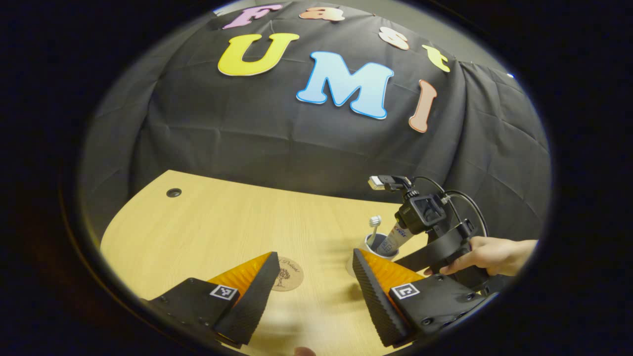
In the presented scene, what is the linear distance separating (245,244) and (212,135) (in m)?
0.582

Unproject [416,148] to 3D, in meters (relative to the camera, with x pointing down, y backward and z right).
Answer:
(-0.210, -0.718, 0.544)

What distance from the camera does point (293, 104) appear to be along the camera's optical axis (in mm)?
606

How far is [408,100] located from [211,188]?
3.251ft

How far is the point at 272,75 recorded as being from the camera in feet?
1.710

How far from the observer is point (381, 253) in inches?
10.63

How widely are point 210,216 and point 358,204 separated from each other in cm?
53.3

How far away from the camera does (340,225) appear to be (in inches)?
18.14

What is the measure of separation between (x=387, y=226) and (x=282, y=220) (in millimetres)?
366

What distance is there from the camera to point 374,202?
674mm

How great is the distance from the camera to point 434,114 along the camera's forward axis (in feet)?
2.089

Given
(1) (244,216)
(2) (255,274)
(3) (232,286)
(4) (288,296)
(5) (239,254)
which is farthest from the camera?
(1) (244,216)

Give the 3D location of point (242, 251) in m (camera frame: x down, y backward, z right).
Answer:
(0.166, -0.279, -0.156)

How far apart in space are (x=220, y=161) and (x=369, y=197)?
31.10 inches

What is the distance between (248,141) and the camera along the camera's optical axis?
636 millimetres

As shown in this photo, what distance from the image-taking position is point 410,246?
1.330 feet

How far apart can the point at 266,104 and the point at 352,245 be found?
0.682m

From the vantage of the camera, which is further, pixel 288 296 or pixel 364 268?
pixel 288 296

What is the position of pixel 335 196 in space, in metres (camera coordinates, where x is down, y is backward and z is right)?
(0.081, -0.799, 0.100)

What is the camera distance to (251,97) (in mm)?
551

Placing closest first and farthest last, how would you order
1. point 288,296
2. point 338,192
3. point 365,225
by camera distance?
point 288,296
point 365,225
point 338,192

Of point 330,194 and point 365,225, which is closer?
point 365,225

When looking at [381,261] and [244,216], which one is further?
[244,216]
